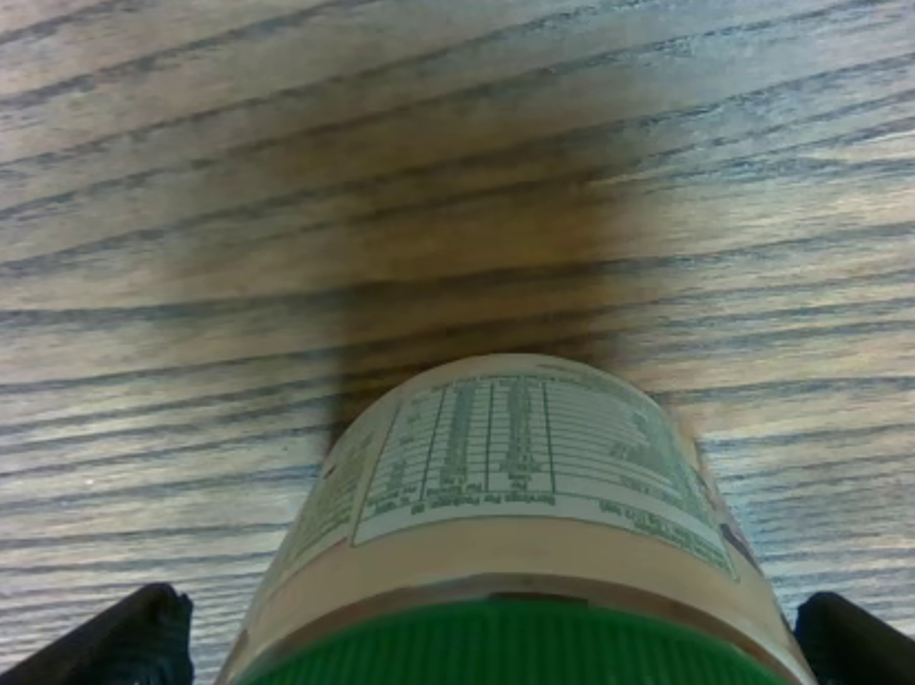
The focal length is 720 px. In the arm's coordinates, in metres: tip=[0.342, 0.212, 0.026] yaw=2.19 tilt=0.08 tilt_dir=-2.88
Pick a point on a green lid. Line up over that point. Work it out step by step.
Green lid: at (509, 679)
Going straight down, the gripper lands at: (506, 502)
Offset right in the image ≈ -0.001 m
Offset up in the image ≈ 0.023 m (as if seen from straight overhead; perspective puts the point's pixel below the landing spot)
Image right, in the arm's axes = (cos(yaw), sin(yaw)) = (cos(2.19), sin(2.19)) = (-0.580, 0.814)
Image up, in the arm's axes = (-sin(yaw), cos(yaw)) = (-0.814, -0.580)
Move = offset right * image right + offset up * image up = -0.001 * (-0.580, 0.814) + 0.023 * (-0.814, -0.580) = (-0.018, -0.014) m
Target = tip + move = (0.342, 0.212) + (-0.018, -0.014) = (0.324, 0.198) m
Length of the move = sqrt((-0.018)^2 + (-0.014)^2) = 0.023 m
Lined up to begin with (within 0.02 m)? 0.023 >= 0.02, so no
